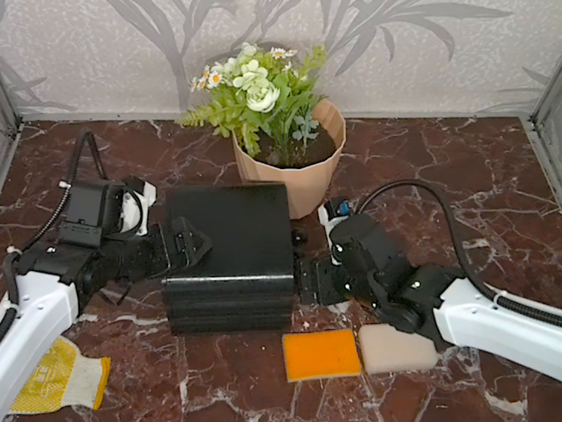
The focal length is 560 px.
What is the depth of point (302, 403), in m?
0.849
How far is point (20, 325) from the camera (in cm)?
51.0
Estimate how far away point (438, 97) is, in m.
1.243
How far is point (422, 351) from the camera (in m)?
0.890
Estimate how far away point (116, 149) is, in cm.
117.9
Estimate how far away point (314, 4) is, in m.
1.066
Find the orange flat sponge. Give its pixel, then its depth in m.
(317, 355), 0.887 m
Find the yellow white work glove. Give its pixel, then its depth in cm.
(63, 377), 86.4 cm
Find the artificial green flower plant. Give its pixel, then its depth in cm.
(268, 99), 83.7 cm
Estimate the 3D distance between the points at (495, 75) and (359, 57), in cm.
30.9
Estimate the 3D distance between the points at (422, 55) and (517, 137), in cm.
28.3
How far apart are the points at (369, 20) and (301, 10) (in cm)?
13.7
